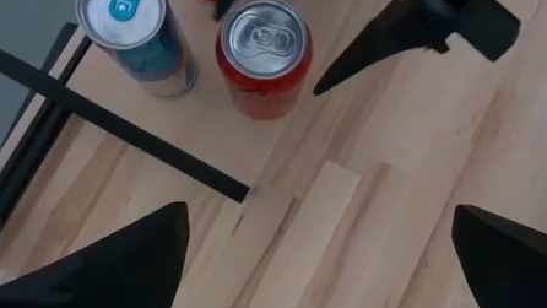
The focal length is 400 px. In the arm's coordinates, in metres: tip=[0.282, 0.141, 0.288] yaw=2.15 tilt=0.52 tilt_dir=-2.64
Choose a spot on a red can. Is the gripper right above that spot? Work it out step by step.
Red can: at (264, 38)
Where the gripper would land: (294, 225)
Error right in the picture ≈ -0.025 m
Error up in the picture ≈ 0.117 m
Picture right, in the arm's axes = (cos(yaw), sin(yaw)) = (cos(2.15), sin(2.15)) = (-0.547, 0.837)
Picture up, in the arm's axes = (-sin(yaw), cos(yaw)) = (-0.837, -0.547)
Move = error right · picture right + error up · picture up = -0.025 · (-0.547, 0.837) + 0.117 · (-0.837, -0.547) = (-0.084, -0.085) m
Goal = tip + move = (0.282, 0.141) + (-0.084, -0.085) = (0.198, 0.056) m
Length of the move = √((-0.084)² + (-0.085)²) = 0.120 m
Lined up (within 0.02 m)? 0.120 ≥ 0.02, so no
